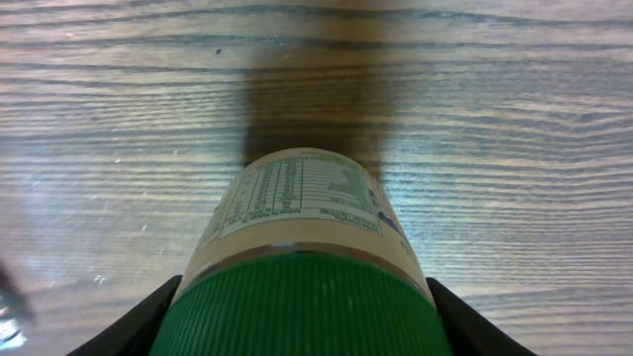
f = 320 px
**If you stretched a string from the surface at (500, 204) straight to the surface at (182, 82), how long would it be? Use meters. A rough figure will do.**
0.14

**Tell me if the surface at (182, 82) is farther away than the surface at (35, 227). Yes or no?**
No

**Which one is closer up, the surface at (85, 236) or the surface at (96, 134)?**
surface at (96, 134)

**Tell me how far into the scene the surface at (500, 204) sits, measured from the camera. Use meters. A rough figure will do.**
0.13

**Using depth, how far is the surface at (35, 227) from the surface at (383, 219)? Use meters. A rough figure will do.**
0.18

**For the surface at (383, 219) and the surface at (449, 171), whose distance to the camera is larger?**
surface at (449, 171)

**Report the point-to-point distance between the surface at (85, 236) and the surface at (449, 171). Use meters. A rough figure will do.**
0.18

